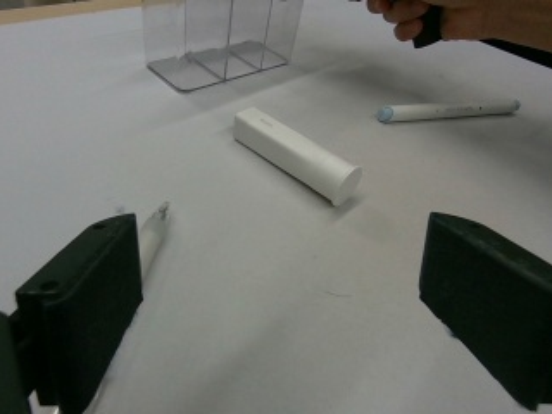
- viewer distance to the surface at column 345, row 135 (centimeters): 29.0
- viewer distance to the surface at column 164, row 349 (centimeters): 15.0
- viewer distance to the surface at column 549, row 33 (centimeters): 29.6
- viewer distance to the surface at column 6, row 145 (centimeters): 21.9
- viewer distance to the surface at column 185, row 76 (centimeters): 28.0
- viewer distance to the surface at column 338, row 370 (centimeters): 15.8
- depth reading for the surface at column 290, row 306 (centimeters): 17.6
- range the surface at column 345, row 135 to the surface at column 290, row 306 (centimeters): 15.9
